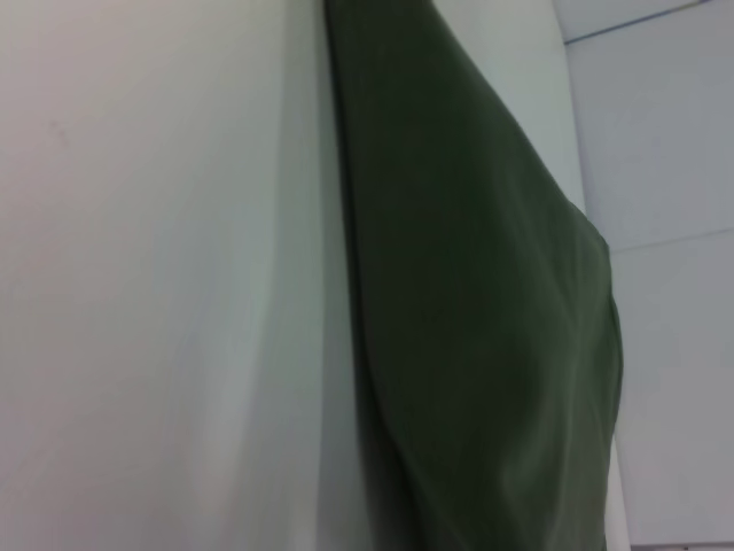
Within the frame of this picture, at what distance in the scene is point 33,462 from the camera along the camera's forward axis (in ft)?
0.367

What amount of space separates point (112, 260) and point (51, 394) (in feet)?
0.097

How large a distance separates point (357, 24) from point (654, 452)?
0.719 m

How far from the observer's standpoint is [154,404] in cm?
13.9

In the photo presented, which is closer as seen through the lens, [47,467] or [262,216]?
[47,467]

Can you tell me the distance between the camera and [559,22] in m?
1.067

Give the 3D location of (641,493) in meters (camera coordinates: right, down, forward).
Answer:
(0.323, 0.244, 0.806)

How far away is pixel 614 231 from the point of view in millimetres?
954

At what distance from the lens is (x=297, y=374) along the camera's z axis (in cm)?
19.2

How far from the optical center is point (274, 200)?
0.198 metres

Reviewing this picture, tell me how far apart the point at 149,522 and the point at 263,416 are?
0.045m

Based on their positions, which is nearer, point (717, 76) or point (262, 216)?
point (262, 216)

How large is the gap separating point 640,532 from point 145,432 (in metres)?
0.787

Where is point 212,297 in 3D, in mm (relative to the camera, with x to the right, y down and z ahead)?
(-34, 4, 163)

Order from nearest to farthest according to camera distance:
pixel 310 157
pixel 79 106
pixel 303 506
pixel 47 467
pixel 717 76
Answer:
pixel 47 467 → pixel 79 106 → pixel 303 506 → pixel 310 157 → pixel 717 76

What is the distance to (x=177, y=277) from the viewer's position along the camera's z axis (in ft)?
0.500

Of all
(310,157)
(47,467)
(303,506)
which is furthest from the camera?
(310,157)

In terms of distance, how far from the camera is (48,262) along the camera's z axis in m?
0.122

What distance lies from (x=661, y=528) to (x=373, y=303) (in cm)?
69.3

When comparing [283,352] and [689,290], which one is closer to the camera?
[283,352]

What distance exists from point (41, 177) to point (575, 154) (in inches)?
36.90

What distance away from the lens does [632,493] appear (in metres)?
0.811

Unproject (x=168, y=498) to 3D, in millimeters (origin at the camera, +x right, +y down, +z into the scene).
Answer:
(-37, 43, 137)
